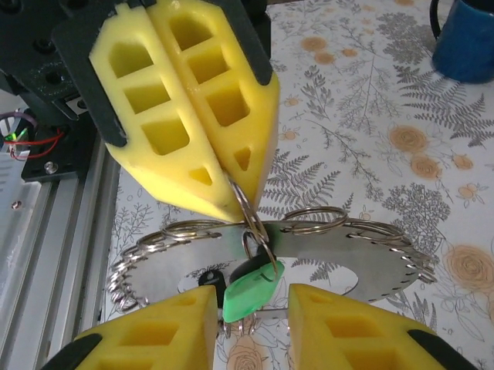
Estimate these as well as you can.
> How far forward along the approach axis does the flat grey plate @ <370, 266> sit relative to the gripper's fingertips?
19mm
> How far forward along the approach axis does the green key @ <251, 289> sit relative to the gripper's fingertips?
10mm
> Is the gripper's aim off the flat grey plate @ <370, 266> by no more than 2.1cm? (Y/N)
N
